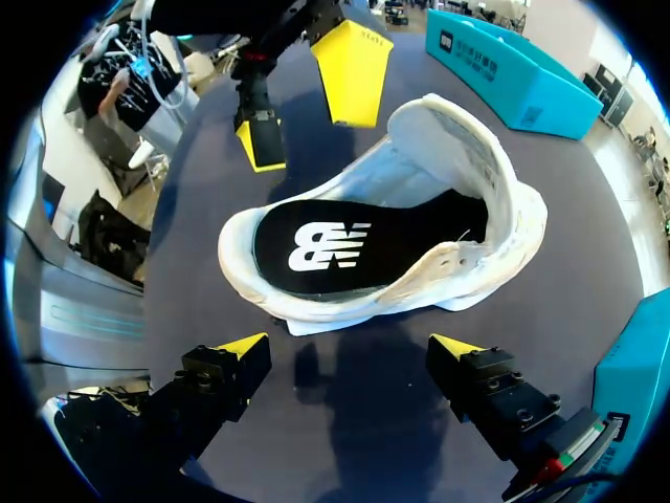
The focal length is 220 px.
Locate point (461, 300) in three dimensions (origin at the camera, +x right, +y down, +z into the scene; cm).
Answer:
(9.9, 3.8, 17.6)

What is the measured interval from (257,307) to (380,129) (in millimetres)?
274

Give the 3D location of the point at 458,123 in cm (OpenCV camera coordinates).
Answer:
(3.9, -4.8, 6.2)

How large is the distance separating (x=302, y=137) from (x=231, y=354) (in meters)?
0.294

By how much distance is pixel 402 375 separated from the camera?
0.176 meters

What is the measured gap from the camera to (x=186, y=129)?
354 millimetres

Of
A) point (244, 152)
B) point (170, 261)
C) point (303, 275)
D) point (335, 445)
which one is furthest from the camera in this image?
point (244, 152)

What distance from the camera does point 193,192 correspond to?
0.274m

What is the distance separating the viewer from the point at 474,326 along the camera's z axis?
0.595ft

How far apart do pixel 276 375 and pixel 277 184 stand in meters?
0.218

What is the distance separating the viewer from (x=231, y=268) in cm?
9.8

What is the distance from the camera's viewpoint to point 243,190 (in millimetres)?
259

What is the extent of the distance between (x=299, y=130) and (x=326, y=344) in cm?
28.9

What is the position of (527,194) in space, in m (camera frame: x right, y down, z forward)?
(0.167, -0.060, 0.151)

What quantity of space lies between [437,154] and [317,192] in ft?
0.253

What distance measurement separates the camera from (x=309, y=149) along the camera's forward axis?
0.267 meters

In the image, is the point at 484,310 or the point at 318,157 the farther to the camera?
the point at 318,157

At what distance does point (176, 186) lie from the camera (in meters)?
0.288

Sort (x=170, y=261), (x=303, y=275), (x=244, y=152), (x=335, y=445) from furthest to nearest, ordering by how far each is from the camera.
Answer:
1. (x=244, y=152)
2. (x=170, y=261)
3. (x=335, y=445)
4. (x=303, y=275)

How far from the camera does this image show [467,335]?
0.180 meters

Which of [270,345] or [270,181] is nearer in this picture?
[270,345]

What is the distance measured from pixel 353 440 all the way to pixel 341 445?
0.014 m

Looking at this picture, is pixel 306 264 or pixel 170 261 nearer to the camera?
pixel 306 264
